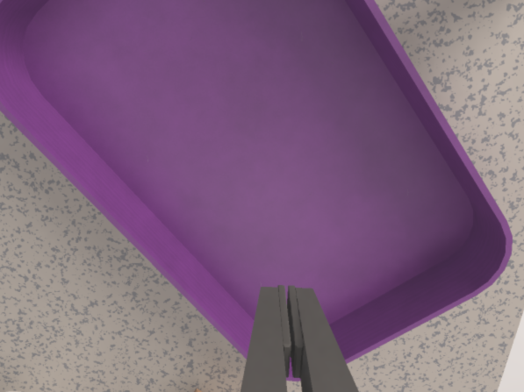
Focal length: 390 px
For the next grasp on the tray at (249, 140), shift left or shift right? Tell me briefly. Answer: That's left.
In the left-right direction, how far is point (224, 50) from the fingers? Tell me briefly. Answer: Best guess: 2.9 cm to the left.
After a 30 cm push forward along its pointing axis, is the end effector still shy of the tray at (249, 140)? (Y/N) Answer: N.
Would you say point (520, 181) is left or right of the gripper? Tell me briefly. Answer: Hmm, right.
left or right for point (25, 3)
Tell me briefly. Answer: Left, as far as I can tell.
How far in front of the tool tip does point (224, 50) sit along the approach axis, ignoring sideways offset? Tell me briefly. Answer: I'd say 15.2 cm.
